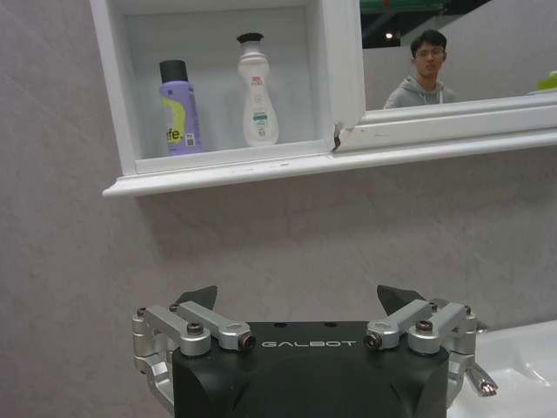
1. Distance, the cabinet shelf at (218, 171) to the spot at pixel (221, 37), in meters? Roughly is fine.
0.22 meters.
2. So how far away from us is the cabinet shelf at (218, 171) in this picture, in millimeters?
444 millimeters.
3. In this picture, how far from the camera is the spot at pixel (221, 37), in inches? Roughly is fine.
20 inches.
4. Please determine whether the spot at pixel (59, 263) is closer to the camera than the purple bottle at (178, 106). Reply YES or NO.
NO.
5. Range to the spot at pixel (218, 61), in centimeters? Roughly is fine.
52 centimeters.
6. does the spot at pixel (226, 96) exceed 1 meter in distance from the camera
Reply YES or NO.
NO.
